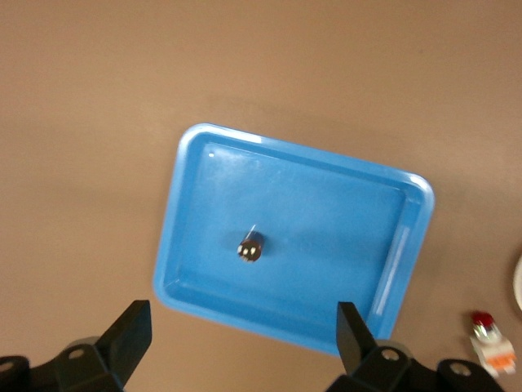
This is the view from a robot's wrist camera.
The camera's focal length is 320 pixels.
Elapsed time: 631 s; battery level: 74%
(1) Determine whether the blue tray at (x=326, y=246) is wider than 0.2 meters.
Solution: yes
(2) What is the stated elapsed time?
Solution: 631 s
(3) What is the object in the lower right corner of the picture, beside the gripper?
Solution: A small white item with a red top
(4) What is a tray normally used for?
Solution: A tray is normally used for holding or carrying items.
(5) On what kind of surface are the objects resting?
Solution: A plain tan or brown surface
